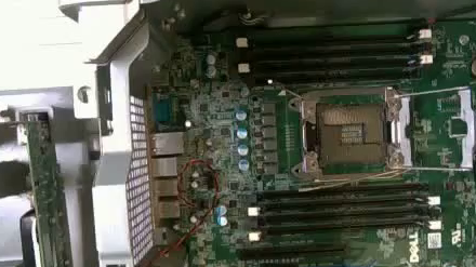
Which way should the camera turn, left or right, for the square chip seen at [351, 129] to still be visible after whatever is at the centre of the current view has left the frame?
right
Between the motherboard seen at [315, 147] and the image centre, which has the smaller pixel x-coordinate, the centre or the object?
the centre
